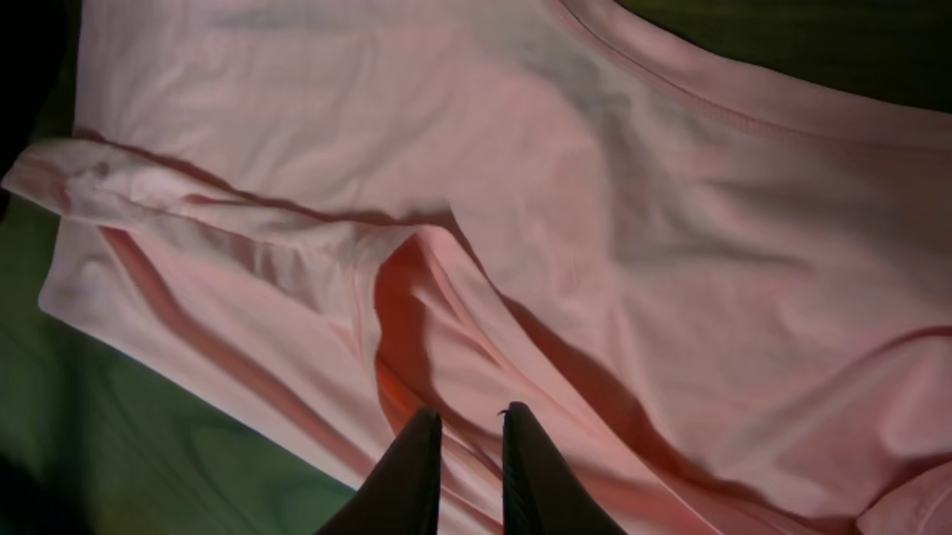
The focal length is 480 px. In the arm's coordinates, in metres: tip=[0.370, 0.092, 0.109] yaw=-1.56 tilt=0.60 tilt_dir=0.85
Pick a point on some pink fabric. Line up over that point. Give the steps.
Pink fabric: at (457, 205)
Going straight down, the gripper lands at: (600, 340)
Offset right in the picture ≈ -0.067 m
Offset up in the picture ≈ 0.058 m
Picture right, in the arm's axes = (cos(yaw), sin(yaw)) = (cos(-1.56), sin(-1.56)) = (0.011, -1.000)
Picture up, in the arm's axes = (-sin(yaw), cos(yaw)) = (1.000, 0.011)
Move = offset right · picture right + offset up · picture up = -0.067 · (0.011, -1.000) + 0.058 · (1.000, 0.011) = (0.057, 0.068) m
Goal = tip + move = (0.370, 0.092) + (0.057, 0.068) = (0.427, 0.160) m
Length of the move = √(0.057² + 0.068²) = 0.089 m
Lined up before the move (within 0.02 m)? 0.089 ≥ 0.02, so no
